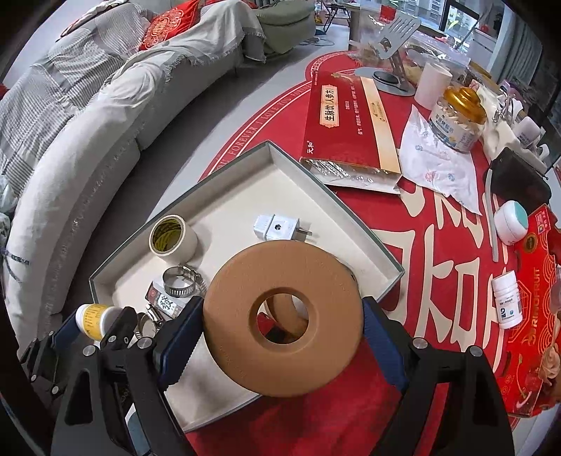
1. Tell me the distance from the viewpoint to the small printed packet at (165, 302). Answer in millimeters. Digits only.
191
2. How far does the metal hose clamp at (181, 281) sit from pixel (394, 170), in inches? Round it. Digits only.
10
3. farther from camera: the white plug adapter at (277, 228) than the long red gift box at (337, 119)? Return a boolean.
false
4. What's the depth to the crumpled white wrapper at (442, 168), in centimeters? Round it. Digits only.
25
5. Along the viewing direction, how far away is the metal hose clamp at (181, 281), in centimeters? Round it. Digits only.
19
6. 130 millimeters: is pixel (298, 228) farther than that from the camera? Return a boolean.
true
